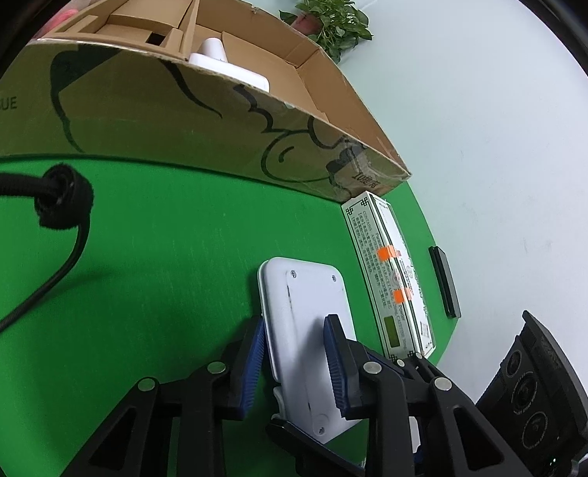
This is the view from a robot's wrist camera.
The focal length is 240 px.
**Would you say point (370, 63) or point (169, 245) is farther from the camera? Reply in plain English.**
For point (370, 63) versus point (169, 245), the deeper object is point (370, 63).

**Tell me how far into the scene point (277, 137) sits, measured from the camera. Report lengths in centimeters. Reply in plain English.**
The depth at point (277, 137) is 12.8 cm.

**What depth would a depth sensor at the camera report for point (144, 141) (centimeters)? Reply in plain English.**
Point (144, 141) sits 9.5 cm from the camera.

